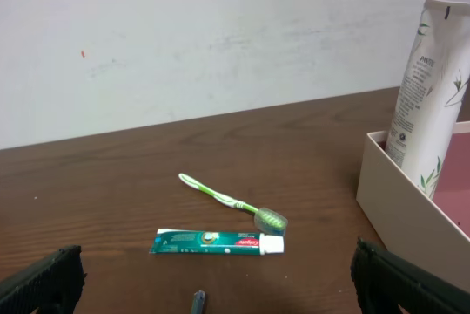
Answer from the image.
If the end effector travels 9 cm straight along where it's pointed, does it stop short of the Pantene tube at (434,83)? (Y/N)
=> Y
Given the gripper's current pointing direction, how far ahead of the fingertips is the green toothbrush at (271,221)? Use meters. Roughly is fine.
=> 0.17 m
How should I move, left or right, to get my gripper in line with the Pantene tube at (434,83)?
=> right
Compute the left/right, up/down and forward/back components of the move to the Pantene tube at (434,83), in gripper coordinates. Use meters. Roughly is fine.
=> right by 0.17 m, up by 0.03 m and forward by 0.14 m
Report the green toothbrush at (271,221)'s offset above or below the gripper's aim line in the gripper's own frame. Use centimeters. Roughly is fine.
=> down by 13 cm
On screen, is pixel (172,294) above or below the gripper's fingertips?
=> below
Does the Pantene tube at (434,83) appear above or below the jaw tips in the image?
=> above
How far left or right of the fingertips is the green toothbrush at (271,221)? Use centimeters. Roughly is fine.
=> right by 6 cm
